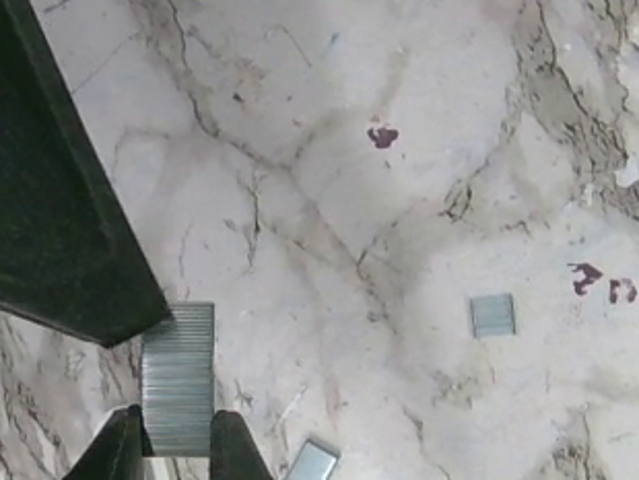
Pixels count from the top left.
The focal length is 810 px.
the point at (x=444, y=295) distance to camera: 27.5 cm
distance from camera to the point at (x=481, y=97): 27.5 cm
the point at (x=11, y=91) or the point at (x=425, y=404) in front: the point at (x=11, y=91)
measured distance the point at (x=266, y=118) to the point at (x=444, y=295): 8.6 cm
